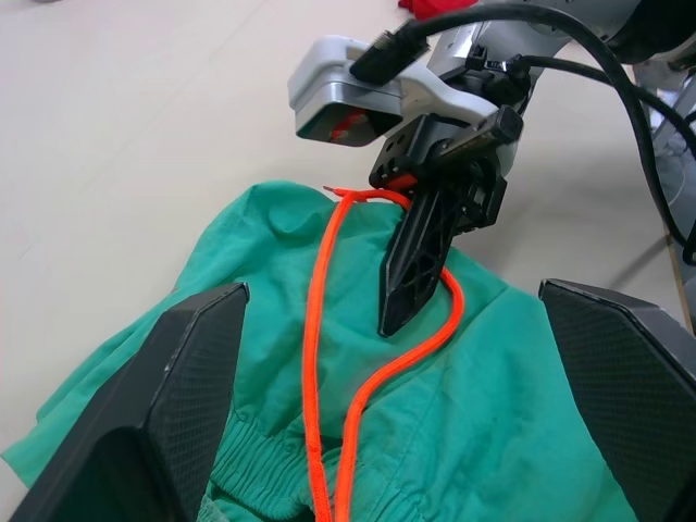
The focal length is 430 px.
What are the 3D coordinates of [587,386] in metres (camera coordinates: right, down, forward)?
(0.047, 0.025, 0.082)

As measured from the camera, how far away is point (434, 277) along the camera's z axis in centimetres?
20.5

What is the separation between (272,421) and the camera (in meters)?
0.179

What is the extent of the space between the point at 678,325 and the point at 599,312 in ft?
0.041

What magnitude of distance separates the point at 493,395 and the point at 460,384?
14mm

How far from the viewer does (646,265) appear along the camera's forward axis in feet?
0.858

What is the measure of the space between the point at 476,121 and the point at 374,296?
96 millimetres

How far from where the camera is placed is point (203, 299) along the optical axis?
0.278ft

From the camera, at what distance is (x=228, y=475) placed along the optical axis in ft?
0.555

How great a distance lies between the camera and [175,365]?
0.207 feet

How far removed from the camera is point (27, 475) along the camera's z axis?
0.166 metres

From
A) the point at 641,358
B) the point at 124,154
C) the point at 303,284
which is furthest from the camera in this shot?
the point at 124,154

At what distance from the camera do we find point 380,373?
18.4 centimetres

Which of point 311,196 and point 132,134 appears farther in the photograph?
point 132,134

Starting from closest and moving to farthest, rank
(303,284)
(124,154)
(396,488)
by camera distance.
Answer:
(396,488), (303,284), (124,154)

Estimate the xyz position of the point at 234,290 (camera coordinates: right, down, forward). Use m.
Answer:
(-0.025, 0.007, 0.094)

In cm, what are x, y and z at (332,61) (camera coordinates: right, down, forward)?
(-0.7, -8.1, 17.3)

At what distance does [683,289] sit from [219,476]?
0.275m

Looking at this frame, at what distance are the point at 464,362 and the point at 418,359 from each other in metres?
0.021

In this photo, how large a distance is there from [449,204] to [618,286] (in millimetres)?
126

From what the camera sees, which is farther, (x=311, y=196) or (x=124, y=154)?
(x=124, y=154)

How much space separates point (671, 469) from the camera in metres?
0.061

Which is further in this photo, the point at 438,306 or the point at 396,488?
the point at 438,306
